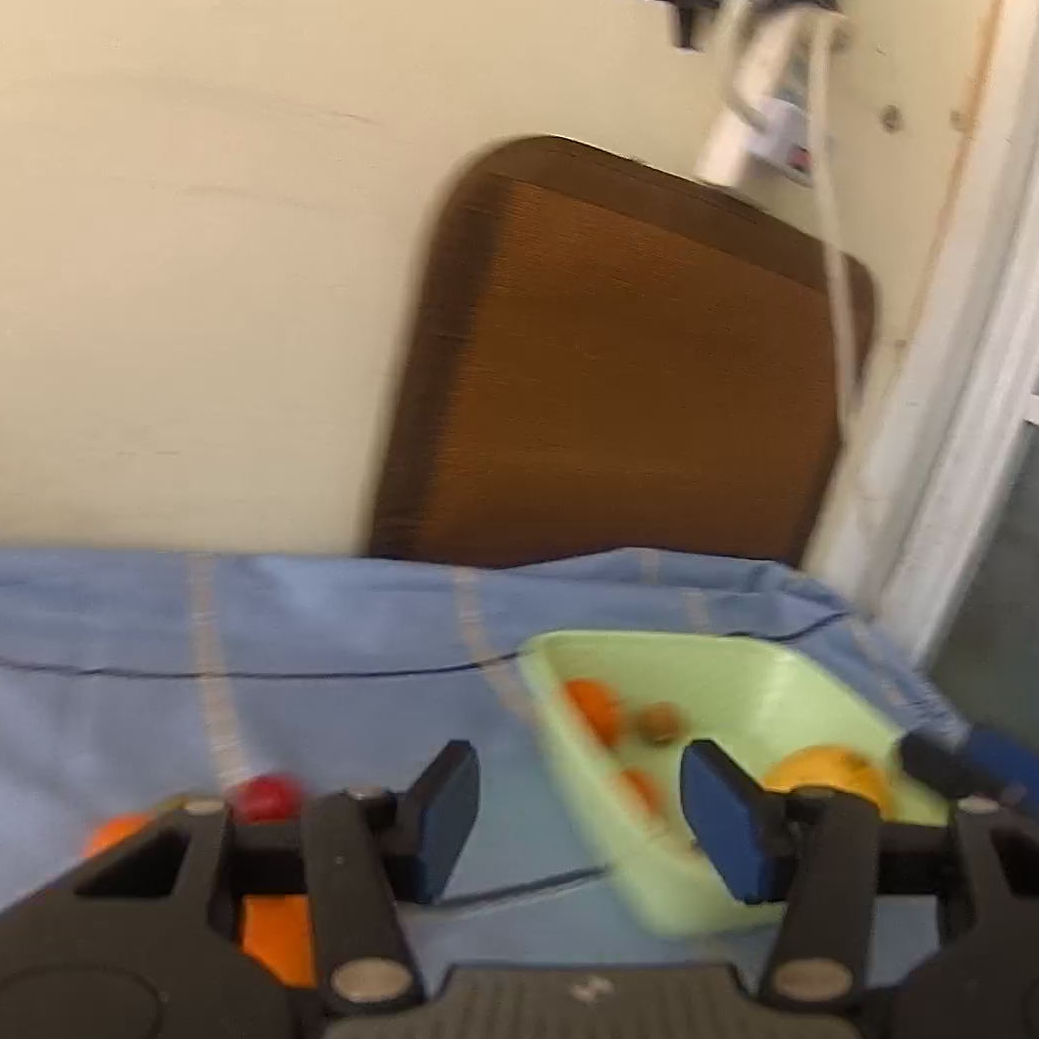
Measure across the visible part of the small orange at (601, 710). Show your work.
Physical size ≈ 3.2 cm
Edge pixels: (581, 679), (619, 737)
Size in pixels = √((619 - 581)² + (737 - 679)²) = 69 px
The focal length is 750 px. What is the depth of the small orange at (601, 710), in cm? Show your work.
Depth = focal length · physical size / size in pixels = 750 · 3.2 / 69 = 34.8 cm
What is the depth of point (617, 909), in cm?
26.8
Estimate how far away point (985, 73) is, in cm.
49.0
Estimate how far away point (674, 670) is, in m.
0.394
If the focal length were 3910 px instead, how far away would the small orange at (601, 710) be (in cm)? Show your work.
Depth = focal length · physical size / size in pixels = 3910 · 3.2 / 69 = 181.3 cm
